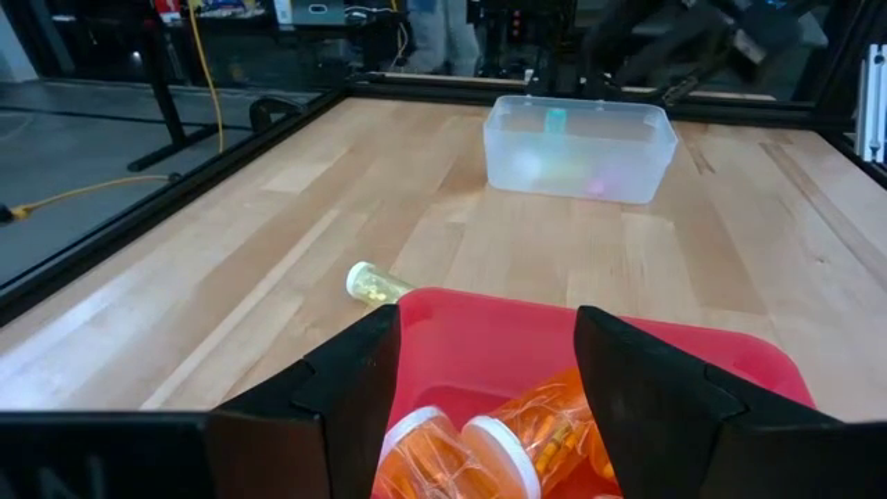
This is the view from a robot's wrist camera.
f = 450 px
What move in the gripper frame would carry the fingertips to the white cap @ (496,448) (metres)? right by 0.010 m / down by 0.083 m / forward by 0.049 m
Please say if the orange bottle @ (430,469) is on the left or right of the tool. left
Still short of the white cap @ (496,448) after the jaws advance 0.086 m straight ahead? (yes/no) no
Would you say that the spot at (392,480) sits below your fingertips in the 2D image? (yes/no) yes
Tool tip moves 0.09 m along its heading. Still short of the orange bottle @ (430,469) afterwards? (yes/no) no
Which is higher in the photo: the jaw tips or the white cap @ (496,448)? the jaw tips
